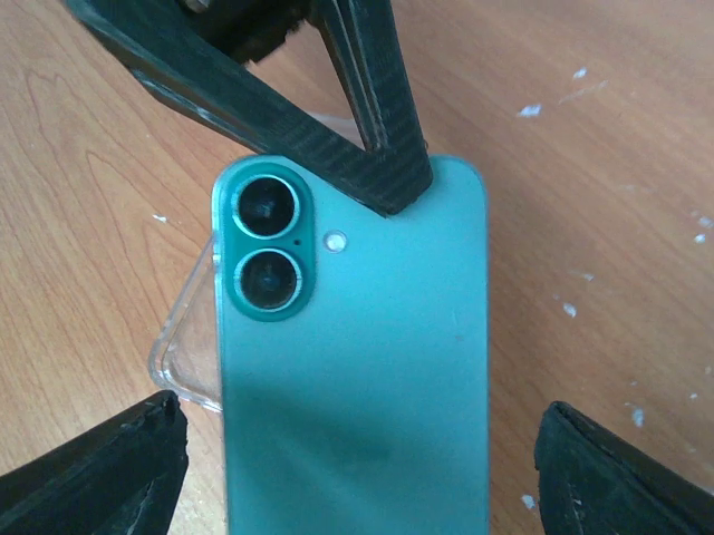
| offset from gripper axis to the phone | Left by 0.3 centimetres / up by 1.3 centimetres |
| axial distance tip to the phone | 2.0 centimetres |
